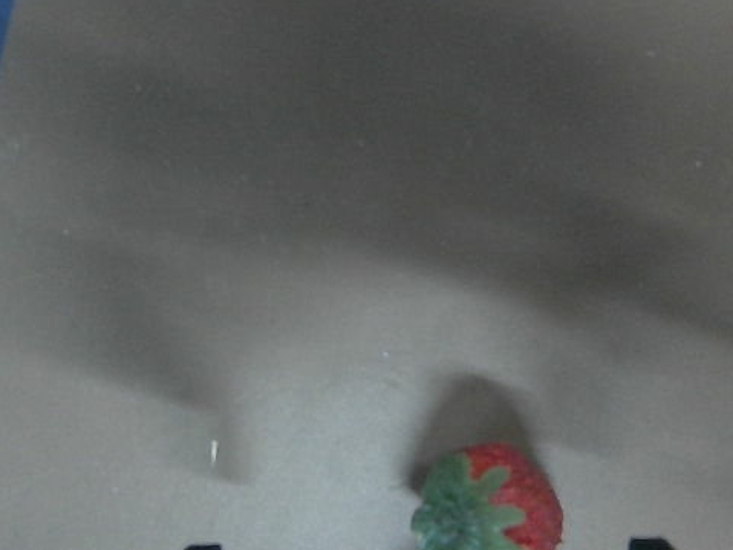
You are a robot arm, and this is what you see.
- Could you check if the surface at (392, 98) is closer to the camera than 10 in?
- yes
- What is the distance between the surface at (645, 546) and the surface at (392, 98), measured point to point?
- The real-world distance between the surface at (645, 546) and the surface at (392, 98) is approximately 4.1 in.
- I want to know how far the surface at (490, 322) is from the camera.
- The surface at (490, 322) lies at roughly 6.4 in from the camera.
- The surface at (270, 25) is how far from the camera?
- Along the camera's viewing axis, the surface at (270, 25) is 5.8 in out.
